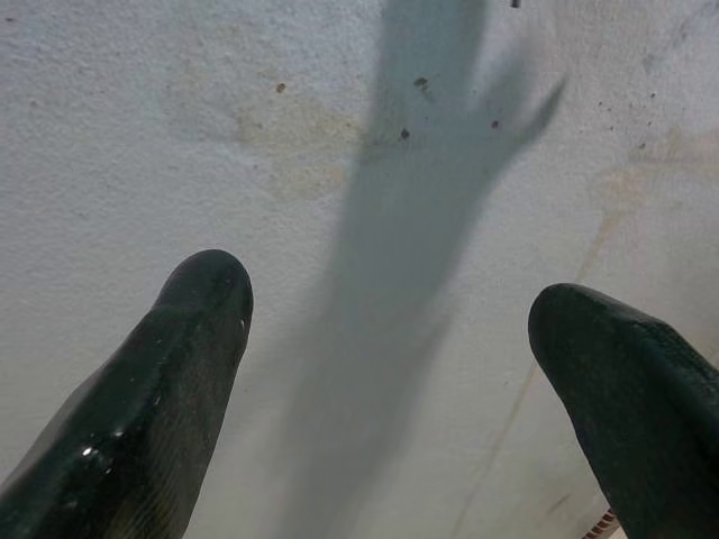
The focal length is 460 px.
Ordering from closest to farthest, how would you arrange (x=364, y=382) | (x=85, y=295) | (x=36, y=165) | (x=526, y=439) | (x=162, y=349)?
1. (x=162, y=349)
2. (x=36, y=165)
3. (x=85, y=295)
4. (x=364, y=382)
5. (x=526, y=439)

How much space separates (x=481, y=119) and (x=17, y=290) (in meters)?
0.241

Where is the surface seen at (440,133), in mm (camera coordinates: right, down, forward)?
(40, -70, 236)

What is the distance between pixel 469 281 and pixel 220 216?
0.168 metres

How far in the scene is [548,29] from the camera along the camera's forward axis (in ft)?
0.726

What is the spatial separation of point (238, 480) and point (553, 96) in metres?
0.343

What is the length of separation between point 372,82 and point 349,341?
0.542 ft

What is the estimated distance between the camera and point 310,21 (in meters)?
0.187

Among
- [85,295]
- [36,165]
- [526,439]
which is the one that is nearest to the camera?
[36,165]

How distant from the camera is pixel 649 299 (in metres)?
0.396

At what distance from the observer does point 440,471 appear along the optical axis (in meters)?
0.455

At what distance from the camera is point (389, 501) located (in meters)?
0.459

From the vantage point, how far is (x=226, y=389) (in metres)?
0.086

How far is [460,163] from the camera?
0.822ft

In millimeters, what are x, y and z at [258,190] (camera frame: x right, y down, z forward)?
(-50, -38, 222)

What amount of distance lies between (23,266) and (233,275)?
17.4 centimetres

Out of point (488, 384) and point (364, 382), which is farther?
point (488, 384)

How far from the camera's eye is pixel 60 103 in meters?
0.175

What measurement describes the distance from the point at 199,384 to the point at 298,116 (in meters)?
0.162

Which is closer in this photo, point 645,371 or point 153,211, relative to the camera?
point 645,371

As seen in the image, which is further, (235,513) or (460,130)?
(235,513)

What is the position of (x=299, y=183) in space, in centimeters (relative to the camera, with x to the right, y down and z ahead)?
(-3.1, -4.2, 22.7)

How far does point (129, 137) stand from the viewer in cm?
19.0
